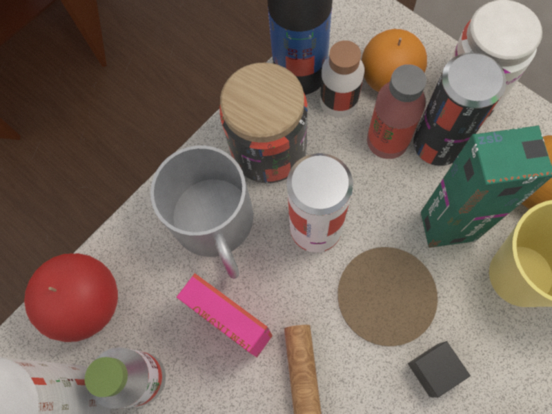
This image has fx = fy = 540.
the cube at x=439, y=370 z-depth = 477 millimetres
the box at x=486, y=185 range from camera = 377 millimetres
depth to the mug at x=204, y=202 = 569 millimetres
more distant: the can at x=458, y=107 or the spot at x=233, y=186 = the spot at x=233, y=186
